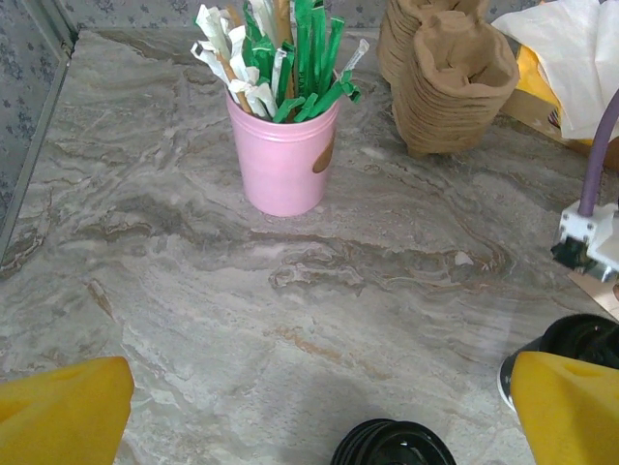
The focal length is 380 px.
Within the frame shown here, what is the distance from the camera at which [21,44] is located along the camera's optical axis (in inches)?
21.20

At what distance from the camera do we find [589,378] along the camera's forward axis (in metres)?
0.075

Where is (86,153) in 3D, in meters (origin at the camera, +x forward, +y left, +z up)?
(0.489, 0.296, 0.103)

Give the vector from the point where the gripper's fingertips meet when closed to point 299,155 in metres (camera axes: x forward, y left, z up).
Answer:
(0.267, 0.015, 0.108)

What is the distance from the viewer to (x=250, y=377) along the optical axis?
376 millimetres

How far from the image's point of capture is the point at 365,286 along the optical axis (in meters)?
0.424

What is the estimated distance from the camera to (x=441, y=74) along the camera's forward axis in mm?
439

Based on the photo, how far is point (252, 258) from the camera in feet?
1.423

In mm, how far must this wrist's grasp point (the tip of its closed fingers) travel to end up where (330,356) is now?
309

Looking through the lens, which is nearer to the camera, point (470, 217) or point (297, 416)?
point (297, 416)

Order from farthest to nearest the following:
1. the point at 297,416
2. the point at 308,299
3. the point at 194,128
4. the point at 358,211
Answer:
the point at 194,128, the point at 358,211, the point at 308,299, the point at 297,416

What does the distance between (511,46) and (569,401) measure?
0.637 metres

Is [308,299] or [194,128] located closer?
[308,299]

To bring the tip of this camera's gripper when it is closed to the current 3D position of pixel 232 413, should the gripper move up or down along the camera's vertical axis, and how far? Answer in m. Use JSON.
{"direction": "down", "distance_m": 0.137}

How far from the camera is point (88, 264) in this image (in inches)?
16.56

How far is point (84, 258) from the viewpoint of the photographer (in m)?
0.424

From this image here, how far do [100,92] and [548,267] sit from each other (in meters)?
0.640

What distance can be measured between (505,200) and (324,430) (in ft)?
1.157

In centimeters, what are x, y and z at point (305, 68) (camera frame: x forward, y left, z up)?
(34.3, 0.8, 14.9)

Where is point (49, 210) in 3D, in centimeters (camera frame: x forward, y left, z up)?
(44.9, 31.6, 2.7)

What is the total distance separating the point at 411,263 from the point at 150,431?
0.317 m

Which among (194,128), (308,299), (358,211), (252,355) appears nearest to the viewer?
(252,355)

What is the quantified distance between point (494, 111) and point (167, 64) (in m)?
0.464

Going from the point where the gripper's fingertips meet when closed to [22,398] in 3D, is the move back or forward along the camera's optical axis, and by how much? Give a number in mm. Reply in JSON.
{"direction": "back", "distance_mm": 22}

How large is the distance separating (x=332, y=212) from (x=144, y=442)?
305 millimetres

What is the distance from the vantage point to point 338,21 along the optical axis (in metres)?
0.324

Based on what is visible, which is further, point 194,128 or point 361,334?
point 194,128
